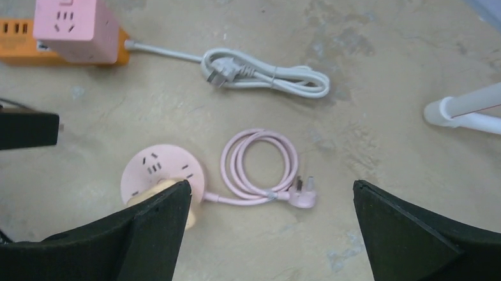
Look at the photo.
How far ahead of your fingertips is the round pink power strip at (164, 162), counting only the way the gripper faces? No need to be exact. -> 13 cm
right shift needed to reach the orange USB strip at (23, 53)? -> No
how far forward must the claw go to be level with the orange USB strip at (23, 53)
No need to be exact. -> 23 cm
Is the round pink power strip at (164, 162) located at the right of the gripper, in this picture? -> No
